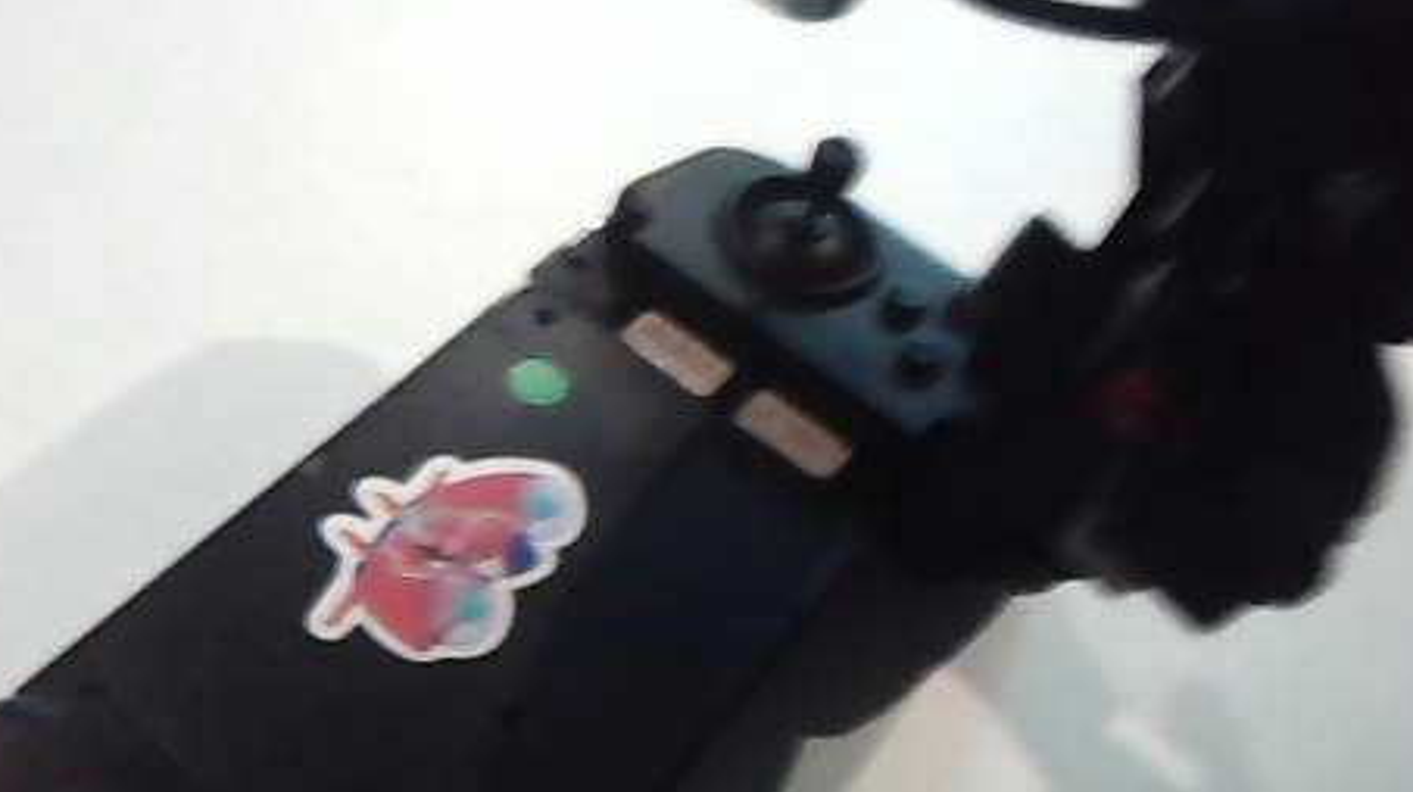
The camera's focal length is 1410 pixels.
Input: Not the length, the width: how wide is the reddish sticker @ x=444, y=544?
Output: about 1.3 in
Input: Estimate depth: the reddish sticker @ x=444, y=544.
Output: about 8.6 in
